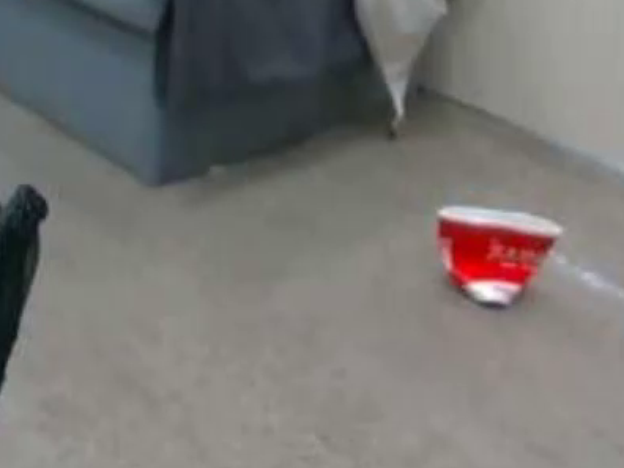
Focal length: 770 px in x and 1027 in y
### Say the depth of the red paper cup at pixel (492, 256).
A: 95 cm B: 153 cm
A

